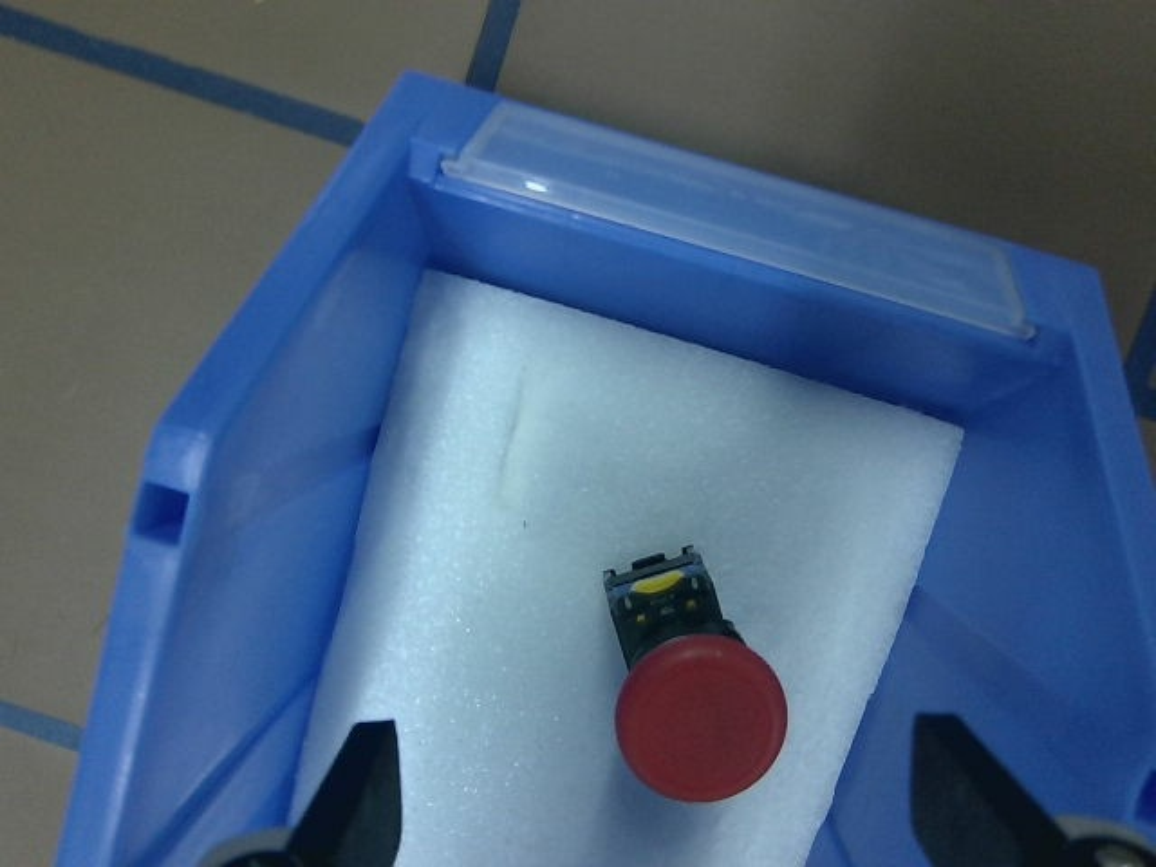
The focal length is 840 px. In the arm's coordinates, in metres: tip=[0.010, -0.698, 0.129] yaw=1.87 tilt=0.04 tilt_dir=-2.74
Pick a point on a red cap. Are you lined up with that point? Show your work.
Red cap: pixel (699, 717)
Spot straight below the gripper: (641, 691)
Gap right in the picture ≈ 0.013 m
Gap up in the picture ≈ -0.006 m
Picture right, in the arm's axes = (cos(yaw), sin(yaw)) = (cos(1.87), sin(1.87)) = (-0.295, 0.956)
Picture up, in the arm's axes = (-sin(yaw), cos(yaw)) = (-0.956, -0.295)
Move = gap right × picture right + gap up × picture up = 0.013 × (-0.295, 0.956) + (-0.006) × (-0.956, -0.295) = (0.002, 0.014) m
New position = tip + move = (0.010, -0.698) + (0.002, 0.014) = (0.012, -0.684) m
Length of the move = √(0.002² + 0.014²) = 0.014 m
Lined up (within 0.02 m)? 0.014 < 0.02, so yes
